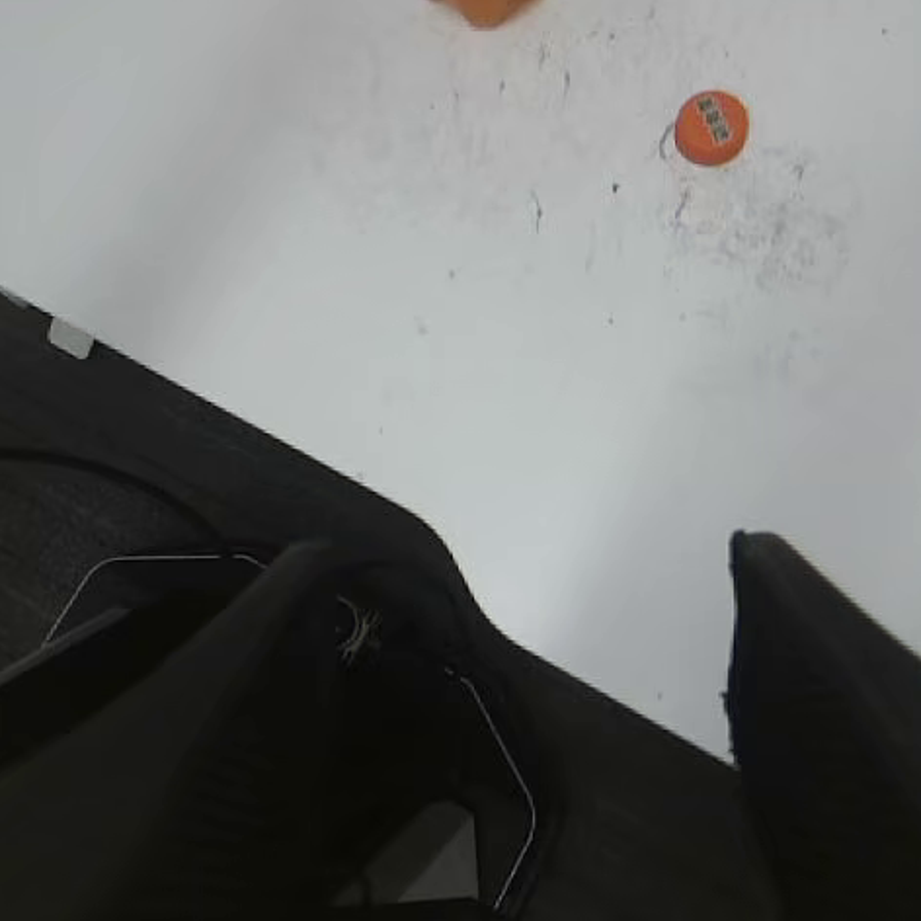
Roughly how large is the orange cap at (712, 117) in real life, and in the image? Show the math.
Real size ≈ 3.0 cm
Edge pixels: (712, 90), (712, 164)
Size in the image = 164 − 90 = 74 px
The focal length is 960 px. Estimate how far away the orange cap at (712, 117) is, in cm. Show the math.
Depth = focal length × real size ÷ size in the image = 960 × 3.0 ÷ 74 = 38.9 cm
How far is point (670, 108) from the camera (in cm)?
40.9
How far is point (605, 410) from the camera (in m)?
0.381
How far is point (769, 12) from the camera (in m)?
0.415
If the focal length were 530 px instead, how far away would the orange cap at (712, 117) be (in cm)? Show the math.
Depth = focal length × real size ÷ size in the image = 530 × 3.0 ÷ 74 = 21.5 cm
